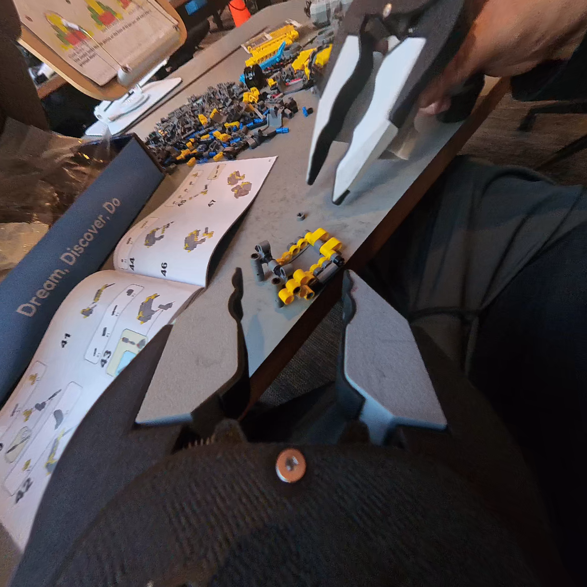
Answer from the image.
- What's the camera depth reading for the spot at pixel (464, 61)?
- About 16.3 cm.
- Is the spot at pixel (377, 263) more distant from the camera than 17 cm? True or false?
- True.
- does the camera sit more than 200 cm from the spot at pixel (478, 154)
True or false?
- False.
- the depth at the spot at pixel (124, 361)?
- About 18.4 cm.
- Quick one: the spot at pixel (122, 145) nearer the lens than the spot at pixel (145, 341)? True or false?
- False.
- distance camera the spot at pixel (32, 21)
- About 36.5 cm.
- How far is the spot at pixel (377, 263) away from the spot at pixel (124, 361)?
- About 30.1 cm.
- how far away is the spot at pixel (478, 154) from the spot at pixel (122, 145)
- About 135.2 cm.
